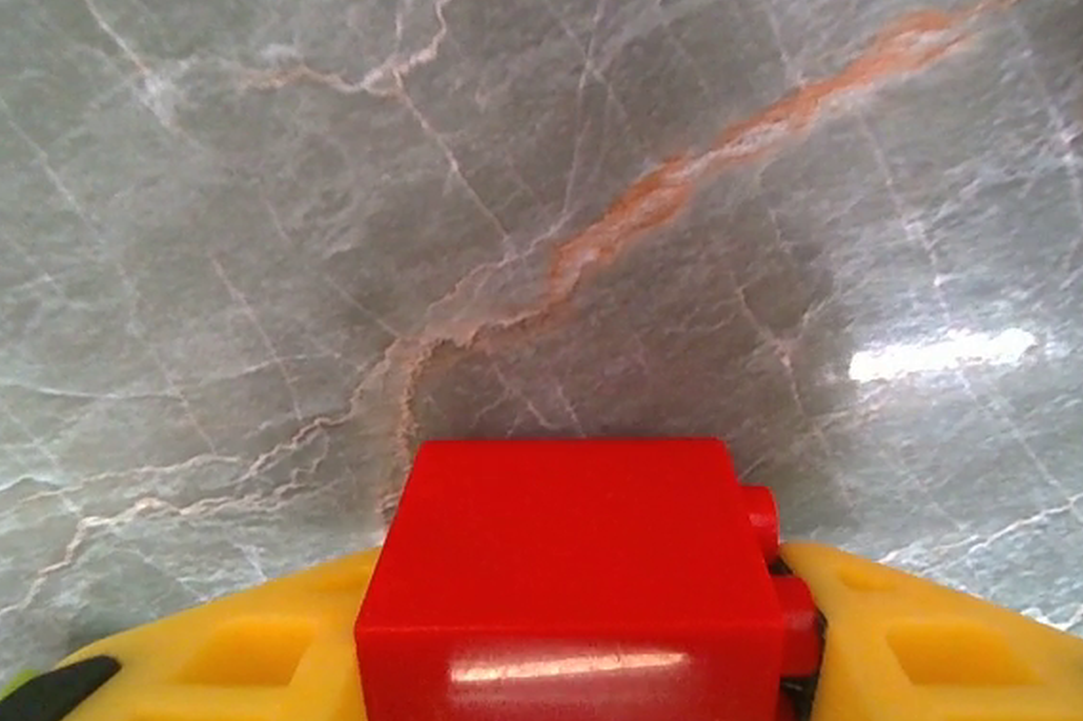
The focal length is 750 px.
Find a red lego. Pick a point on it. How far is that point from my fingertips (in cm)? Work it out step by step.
Where the fingertips would meet: pixel (596, 582), depth: about 9.4 cm
Red lego: pixel (572, 599), depth: about 7.2 cm
Ahead = object depth - fingertip depth = 7.2 - 9.4 = -2.2 cm
Right of the fingertips: about -0.3 cm
Down from the fingertips: about -0.6 cm
Total distance = sqrt(ahead^2 + right^2 + down^2) = sqrt((-2.2)^2 + (-0.3)^2 + (-0.6)^2) = 2.3 cm
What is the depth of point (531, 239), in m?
0.089
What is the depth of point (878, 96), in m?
0.083
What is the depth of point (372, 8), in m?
0.081
